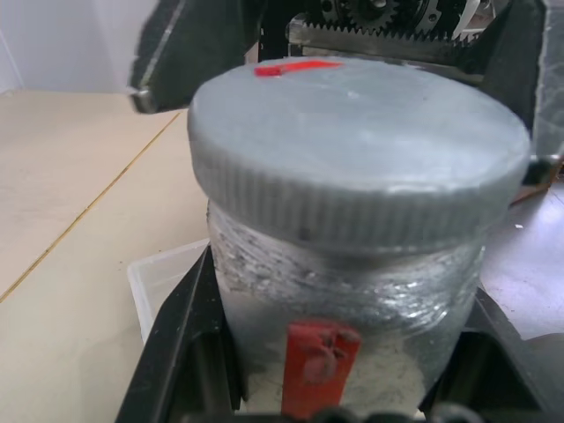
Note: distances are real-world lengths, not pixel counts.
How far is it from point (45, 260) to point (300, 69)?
1.088 feet

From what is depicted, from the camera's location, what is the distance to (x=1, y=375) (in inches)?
8.63

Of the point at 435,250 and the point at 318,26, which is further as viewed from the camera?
the point at 318,26

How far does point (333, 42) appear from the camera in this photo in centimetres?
9.6

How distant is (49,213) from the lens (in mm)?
364

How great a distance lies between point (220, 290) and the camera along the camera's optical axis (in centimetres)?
6.1

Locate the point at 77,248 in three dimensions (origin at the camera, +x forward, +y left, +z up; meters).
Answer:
(0.318, 0.189, -0.033)

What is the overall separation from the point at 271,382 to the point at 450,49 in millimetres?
91

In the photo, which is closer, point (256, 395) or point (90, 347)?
point (256, 395)

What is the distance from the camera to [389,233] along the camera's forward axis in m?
0.05

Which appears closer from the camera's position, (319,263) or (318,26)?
(319,263)

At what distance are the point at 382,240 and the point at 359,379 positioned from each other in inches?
0.98

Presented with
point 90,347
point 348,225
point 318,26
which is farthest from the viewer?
point 90,347

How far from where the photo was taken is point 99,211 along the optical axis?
36.4cm

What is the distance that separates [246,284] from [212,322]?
0.039 ft

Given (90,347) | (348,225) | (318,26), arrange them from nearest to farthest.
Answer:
(348,225), (318,26), (90,347)

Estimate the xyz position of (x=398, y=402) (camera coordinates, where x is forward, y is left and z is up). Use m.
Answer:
(0.062, -0.021, -0.034)

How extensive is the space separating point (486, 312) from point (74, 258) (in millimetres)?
332

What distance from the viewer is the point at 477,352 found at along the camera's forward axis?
0.06 meters

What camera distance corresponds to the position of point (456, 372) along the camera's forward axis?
0.206 ft

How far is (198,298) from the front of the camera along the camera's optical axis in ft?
0.22

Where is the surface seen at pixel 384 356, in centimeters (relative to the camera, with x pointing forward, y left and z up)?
(5.6, -1.6, -2.3)
